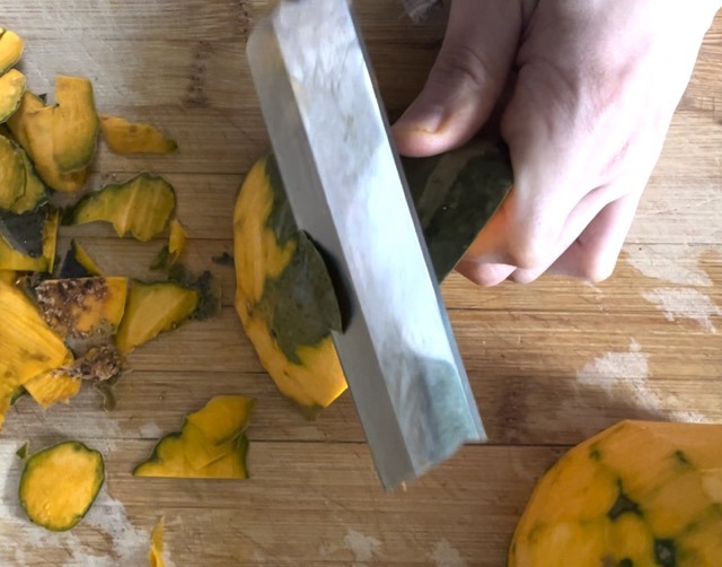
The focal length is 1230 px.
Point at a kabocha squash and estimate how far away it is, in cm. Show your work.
Pixel: (301, 271)
Edge pixels: (245, 328), (504, 149)
Size in pixels = √((504 - 245)² + (328 - 149)²) = 315 px
Real size ≈ 12.0 cm
Depth = focal length × real size / size in pixels = 1230 × 12.0 / 315 = 46.9 cm
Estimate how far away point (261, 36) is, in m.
0.379
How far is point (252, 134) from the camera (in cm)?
52.2
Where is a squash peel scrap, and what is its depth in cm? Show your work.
Pixel: (205, 443)
Edge pixels: (135, 476), (254, 404)
Size in pixels = √((254 - 135)² + (476 - 404)²) = 139 px
Real size ≈ 5.8 cm
Depth = focal length × real size / size in pixels = 1230 × 5.8 / 139 = 51.3 cm
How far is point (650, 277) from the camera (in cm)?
52.3
